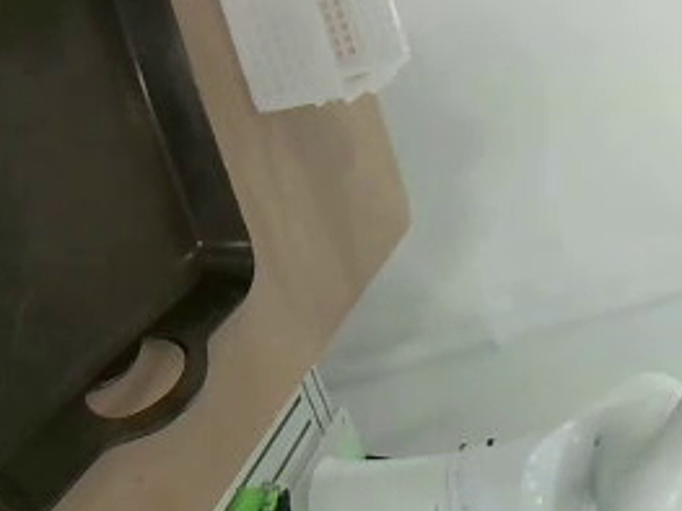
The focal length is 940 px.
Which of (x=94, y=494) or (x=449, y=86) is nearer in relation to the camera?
(x=94, y=494)

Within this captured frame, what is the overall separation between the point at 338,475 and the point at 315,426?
0.205 feet

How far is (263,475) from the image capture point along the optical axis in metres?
0.881

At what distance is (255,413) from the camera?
59.0 centimetres

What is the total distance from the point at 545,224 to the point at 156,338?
1.341m

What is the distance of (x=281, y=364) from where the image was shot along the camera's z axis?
2.093 ft

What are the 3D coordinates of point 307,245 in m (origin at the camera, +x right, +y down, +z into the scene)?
(-0.027, -0.008, 0.732)

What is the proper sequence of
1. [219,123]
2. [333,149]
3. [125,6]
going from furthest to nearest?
[333,149] → [219,123] → [125,6]

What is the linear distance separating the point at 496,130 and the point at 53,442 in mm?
1387

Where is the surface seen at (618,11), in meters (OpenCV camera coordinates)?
(0.465, -0.417, 1.519)

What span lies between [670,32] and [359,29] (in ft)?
3.281

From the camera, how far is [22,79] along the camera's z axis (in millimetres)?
446

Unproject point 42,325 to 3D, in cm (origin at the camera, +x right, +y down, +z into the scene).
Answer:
(-13.9, 3.3, 42.3)

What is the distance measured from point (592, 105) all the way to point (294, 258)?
3.495 feet

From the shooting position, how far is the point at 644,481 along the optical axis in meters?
0.820

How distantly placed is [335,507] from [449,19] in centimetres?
96.0

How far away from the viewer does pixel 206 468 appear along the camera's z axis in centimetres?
52.2

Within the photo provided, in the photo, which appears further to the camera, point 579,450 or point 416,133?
point 416,133

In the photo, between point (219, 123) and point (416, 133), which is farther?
point (416, 133)

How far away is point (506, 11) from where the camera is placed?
62.00 inches

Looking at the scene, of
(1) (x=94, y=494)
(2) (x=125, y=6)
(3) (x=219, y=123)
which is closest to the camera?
(1) (x=94, y=494)

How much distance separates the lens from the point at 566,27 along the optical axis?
156.0 centimetres

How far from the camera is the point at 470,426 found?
198.2 cm
